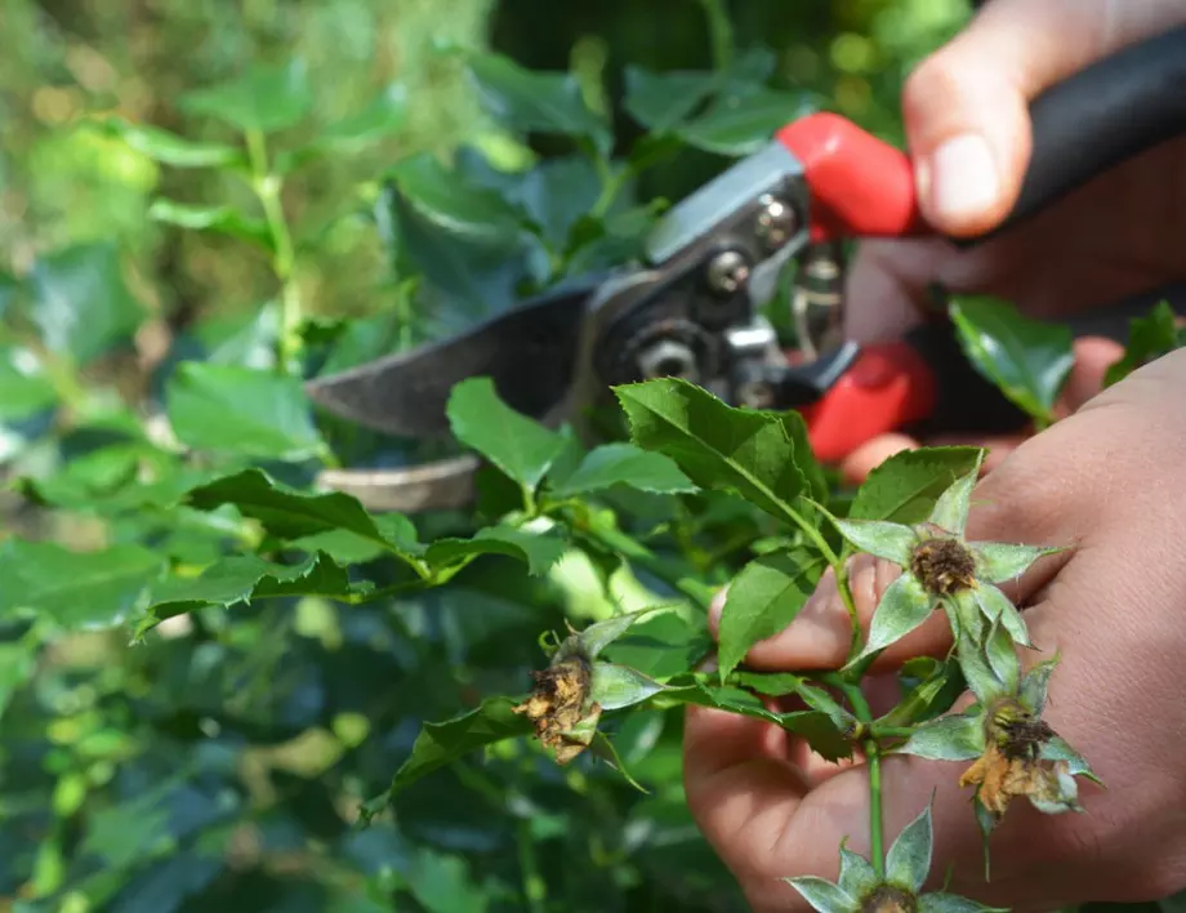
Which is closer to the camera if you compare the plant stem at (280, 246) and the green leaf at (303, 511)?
Pretty sure it's the green leaf.
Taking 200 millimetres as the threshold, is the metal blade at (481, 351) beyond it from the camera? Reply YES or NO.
YES.
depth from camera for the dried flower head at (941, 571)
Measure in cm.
I'd say 31.7 centimetres.
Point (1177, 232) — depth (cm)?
Point (1177, 232) sits about 53.2 centimetres away.
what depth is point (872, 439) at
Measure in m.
Maybe 0.494 metres.
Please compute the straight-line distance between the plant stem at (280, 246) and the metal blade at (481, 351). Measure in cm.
Somewhere around 5.6 centimetres.
